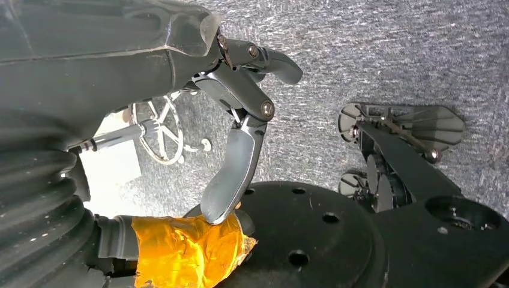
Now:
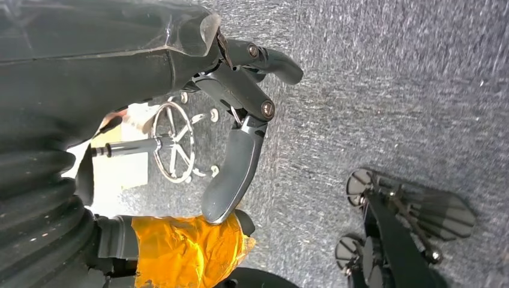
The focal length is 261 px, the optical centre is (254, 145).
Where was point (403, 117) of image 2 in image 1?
[381, 41]
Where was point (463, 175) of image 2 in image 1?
[447, 85]
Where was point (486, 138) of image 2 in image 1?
[464, 42]
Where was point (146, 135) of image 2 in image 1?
[127, 123]
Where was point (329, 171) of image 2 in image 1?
[319, 115]
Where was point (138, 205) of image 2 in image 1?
[137, 199]
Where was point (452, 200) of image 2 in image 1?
[440, 111]
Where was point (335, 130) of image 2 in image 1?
[316, 72]
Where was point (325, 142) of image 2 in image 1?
[309, 86]
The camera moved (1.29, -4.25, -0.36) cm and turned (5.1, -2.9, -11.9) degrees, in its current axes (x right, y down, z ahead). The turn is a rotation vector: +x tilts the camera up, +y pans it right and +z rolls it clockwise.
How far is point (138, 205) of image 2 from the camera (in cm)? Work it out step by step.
Match in image 1: (137, 199)
Lens distortion: small
Without the rotation = (137, 199) rotated by (-5.1, 2.9, 11.9) degrees = (140, 198)
Parallax in y = 198 − 205 = -7 px, too small to triangulate
Depth by eye ≈ 131.1 cm
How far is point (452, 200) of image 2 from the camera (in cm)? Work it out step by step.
Match in image 1: (440, 111)
Lens distortion: small
Without the rotation = (440, 111) rotated by (-5.1, 2.9, 11.9) degrees = (461, 175)
Parallax in y = 175 − 200 = -25 px
Pixels from centre = 175 − 145 = 30 px
Depth = (focal length × move down − pixels from centre × move ahead) ÷ parallax = (261 × (-4.25) − 30 × (-0.36)) ÷ (-25) = (-1109.25 − (-10.8)) ÷ (-25) = -1098.45 ÷ (-25) = 43.9 cm
